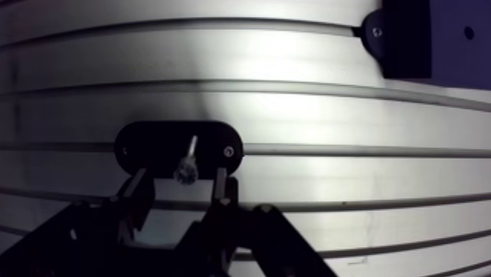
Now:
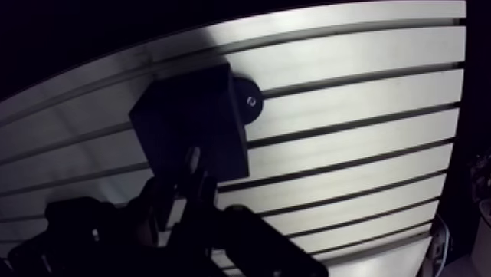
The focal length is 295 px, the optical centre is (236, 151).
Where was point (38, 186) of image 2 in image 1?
[129, 89]
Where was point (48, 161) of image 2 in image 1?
[186, 44]
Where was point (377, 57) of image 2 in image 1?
out of view
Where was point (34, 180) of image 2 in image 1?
[132, 72]
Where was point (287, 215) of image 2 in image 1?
[448, 208]
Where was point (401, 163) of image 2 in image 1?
out of view
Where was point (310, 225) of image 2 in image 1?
[459, 228]
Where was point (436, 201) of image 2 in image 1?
out of view
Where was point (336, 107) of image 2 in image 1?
out of view
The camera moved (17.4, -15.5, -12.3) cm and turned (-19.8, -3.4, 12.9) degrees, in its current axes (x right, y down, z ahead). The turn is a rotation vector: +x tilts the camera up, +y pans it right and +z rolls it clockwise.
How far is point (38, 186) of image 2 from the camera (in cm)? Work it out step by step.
Same point in image 1: (129, 89)
Lens distortion: too large to triangulate
Depth by eye: about 32.9 cm
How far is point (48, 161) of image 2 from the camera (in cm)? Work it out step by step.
Same point in image 1: (186, 44)
Lens distortion: too large to triangulate
Depth by eye: about 30.3 cm
